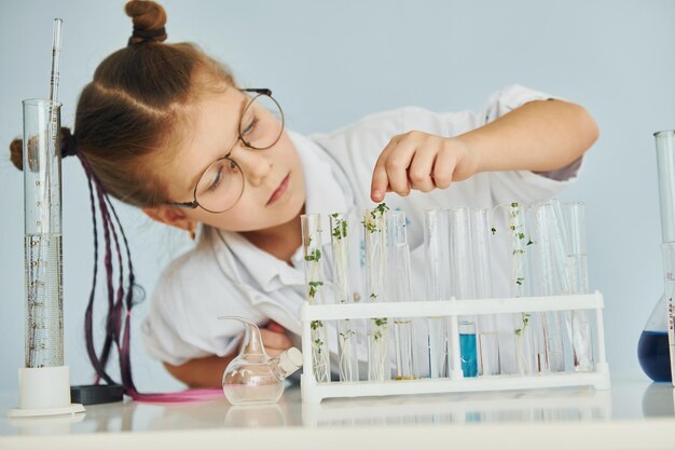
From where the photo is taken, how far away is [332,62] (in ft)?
5.88

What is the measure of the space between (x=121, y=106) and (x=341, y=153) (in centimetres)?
44

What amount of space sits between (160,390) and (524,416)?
4.14ft

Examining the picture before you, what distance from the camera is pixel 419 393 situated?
883mm

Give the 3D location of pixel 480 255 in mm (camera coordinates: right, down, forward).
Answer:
(159, 34, 923)

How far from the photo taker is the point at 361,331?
3.68 ft

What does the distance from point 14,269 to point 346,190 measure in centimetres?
77

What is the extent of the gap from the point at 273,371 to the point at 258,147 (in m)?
0.51

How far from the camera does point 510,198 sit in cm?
142

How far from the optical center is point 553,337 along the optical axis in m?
0.90

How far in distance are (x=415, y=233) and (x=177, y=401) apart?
578 mm

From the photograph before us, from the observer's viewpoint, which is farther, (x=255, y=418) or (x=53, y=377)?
(x=53, y=377)

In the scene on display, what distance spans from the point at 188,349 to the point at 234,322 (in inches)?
4.2

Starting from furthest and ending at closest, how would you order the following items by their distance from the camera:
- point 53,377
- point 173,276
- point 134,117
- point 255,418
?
point 173,276
point 134,117
point 53,377
point 255,418

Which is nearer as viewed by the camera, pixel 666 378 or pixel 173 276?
pixel 666 378

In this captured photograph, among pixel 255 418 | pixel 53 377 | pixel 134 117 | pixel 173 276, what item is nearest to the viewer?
pixel 255 418

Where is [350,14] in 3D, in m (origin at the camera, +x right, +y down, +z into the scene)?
(0.03, -0.46, 1.80)

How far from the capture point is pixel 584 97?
1.73 m

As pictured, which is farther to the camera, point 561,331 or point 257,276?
point 257,276

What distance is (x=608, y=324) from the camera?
1724 millimetres

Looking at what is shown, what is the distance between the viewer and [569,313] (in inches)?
35.4

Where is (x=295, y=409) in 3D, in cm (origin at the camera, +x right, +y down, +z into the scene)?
(-4, 18, 83)

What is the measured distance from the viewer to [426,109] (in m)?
1.72
